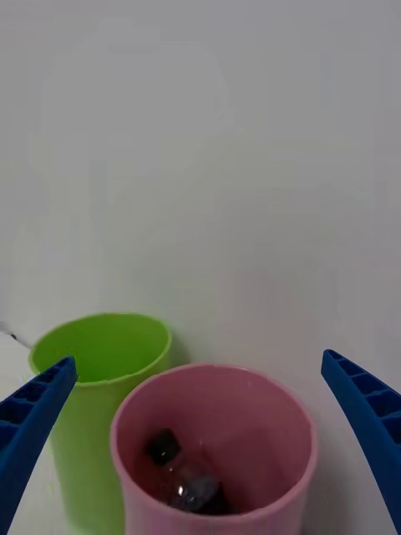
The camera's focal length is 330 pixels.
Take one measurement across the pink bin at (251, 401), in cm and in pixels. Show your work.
Physical size ≈ 15.0 cm
Edge pixels: (111, 449), (317, 449)
Apparent size = 317 − 111 = 206 px
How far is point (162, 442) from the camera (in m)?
0.332
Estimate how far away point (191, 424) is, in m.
0.356
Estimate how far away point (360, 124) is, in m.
0.258
